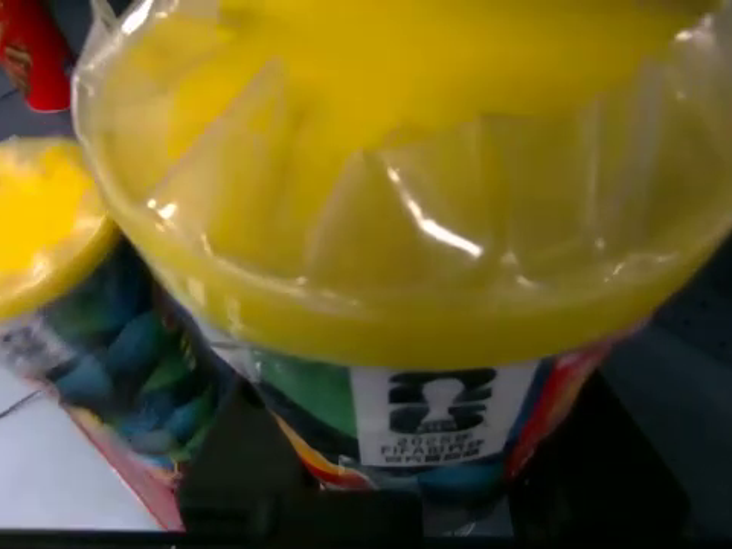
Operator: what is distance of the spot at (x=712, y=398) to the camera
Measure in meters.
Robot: 0.333 meters
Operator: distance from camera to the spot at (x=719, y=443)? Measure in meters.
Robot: 0.317 meters
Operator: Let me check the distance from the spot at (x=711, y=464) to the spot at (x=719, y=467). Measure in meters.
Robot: 0.004 meters
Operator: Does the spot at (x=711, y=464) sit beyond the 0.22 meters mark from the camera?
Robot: Yes
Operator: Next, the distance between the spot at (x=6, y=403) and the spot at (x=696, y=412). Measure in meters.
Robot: 0.468 meters
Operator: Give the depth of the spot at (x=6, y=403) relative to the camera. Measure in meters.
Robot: 0.348 meters
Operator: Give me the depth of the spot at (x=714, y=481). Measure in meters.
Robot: 0.305 meters
